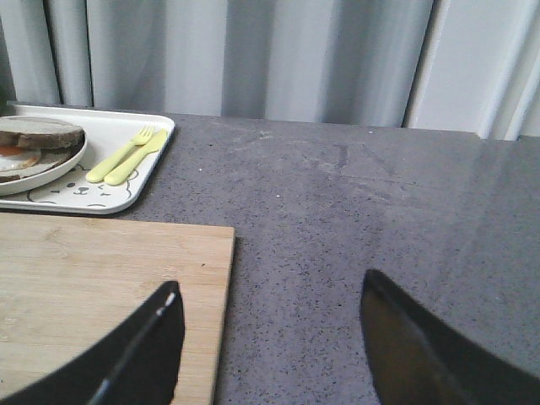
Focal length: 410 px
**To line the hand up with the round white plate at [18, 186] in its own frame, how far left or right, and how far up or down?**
left 0.282 metres; down 0.085 metres

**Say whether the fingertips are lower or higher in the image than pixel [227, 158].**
lower

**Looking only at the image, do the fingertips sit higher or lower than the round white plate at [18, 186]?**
lower

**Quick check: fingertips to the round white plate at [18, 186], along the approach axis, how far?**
0.338 metres

